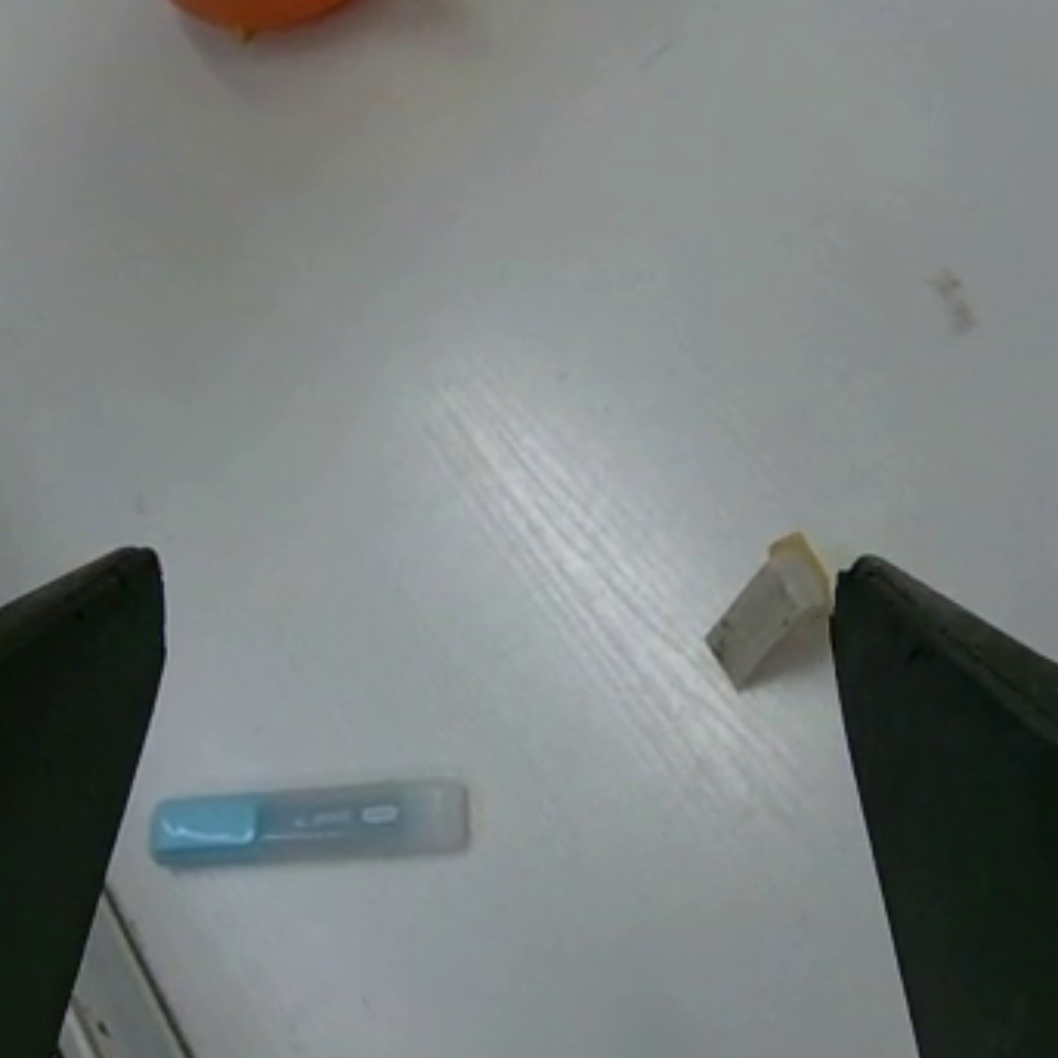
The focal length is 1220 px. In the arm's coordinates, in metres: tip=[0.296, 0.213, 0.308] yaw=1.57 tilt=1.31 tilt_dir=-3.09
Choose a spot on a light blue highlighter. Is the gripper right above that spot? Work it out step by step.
Light blue highlighter: pixel (422, 818)
Going straight down, the gripper lands at: (718, 838)
Gap right in the picture ~ -0.102 m
Gap up in the picture ~ 0.009 m
Picture right, in the arm's axes = (cos(yaw), sin(yaw)) = (cos(1.57), sin(1.57)) = (0.001, 1.000)
Picture up, in the arm's axes = (-sin(yaw), cos(yaw)) = (-1.000, 0.001)
Move = gap right * picture right + gap up * picture up = -0.102 * (0.001, 1.000) + 0.009 * (-1.000, 0.001) = (-0.009, -0.102) m
Target = tip + move = (0.296, 0.213) + (-0.009, -0.102) = (0.287, 0.111) m
Distance to move = sqrt((-0.009)**2 + (-0.102)**2) = 0.102 m
Lined up (within 0.02 m)? 0.102 >= 0.02, so no
